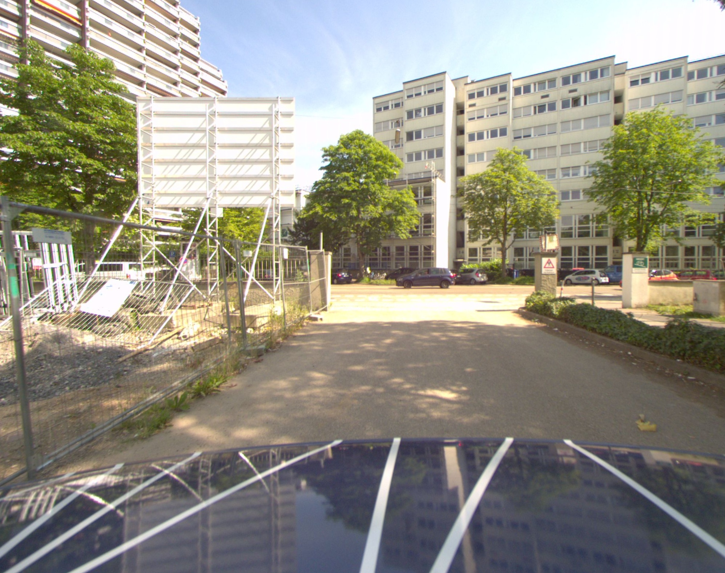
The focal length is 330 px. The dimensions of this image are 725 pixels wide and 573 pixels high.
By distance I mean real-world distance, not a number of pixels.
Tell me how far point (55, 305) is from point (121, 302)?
3.41 meters

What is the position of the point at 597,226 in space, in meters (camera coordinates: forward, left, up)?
(38.99, -30.09, 7.57)

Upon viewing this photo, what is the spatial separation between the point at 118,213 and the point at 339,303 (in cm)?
1091

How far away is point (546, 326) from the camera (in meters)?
7.81

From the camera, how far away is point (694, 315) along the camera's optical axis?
836 centimetres

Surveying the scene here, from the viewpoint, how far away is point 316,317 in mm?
10431

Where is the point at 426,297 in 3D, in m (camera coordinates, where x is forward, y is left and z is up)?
(18.47, -3.73, -0.59)

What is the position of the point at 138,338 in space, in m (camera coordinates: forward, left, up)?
(8.08, 4.92, -1.14)

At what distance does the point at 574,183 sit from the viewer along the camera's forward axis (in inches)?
1434

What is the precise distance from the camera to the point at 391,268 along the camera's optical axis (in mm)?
40521

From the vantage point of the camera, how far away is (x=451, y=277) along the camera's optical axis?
76.2 feet

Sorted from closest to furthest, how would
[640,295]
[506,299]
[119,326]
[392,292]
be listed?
[119,326]
[640,295]
[506,299]
[392,292]

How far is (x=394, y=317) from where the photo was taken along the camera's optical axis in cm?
1057

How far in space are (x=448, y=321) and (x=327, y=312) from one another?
3.91 metres

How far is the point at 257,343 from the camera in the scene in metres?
6.45

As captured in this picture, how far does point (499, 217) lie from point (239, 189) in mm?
28443

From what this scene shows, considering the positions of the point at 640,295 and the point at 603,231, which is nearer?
the point at 640,295

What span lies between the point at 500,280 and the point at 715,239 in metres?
28.0

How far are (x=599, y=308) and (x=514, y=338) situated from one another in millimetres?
7805

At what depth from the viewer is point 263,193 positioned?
10.8 meters

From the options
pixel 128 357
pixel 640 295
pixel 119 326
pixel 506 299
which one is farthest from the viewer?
pixel 506 299

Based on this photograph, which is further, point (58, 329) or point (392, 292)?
point (392, 292)

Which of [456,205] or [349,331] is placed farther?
[456,205]
